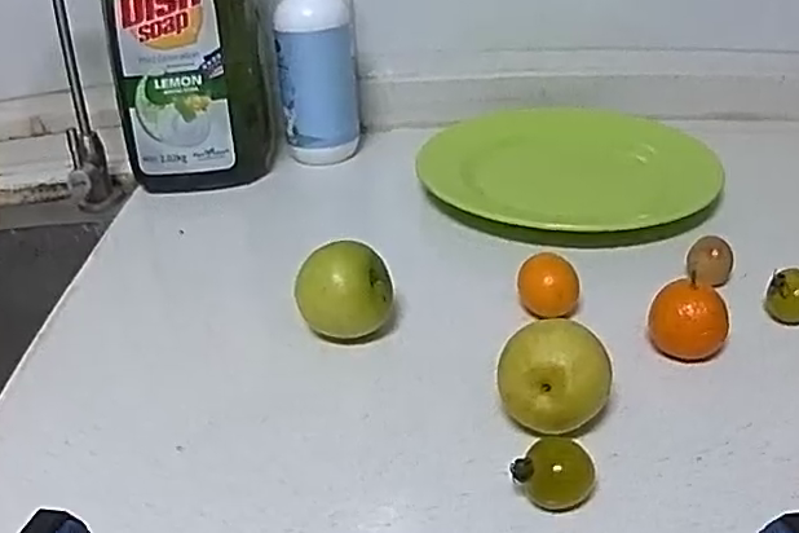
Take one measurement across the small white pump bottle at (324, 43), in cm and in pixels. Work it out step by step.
Physical size ≈ 6.0 cm
Endpoints: (275, 49), (354, 41)
Size in pixels = √((354 - 275)² + (49 - 41)²) = 79 px
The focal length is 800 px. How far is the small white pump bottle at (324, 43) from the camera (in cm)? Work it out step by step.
Depth = focal length · physical size / size in pixels = 800 · 6.0 / 79 = 60.8 cm
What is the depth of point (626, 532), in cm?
29.2
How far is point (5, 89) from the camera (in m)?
0.671
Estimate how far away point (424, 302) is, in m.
0.443
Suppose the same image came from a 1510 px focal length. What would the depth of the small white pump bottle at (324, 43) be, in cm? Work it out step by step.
Depth = focal length · physical size / size in pixels = 1510 · 6.0 / 79 = 114.7 cm
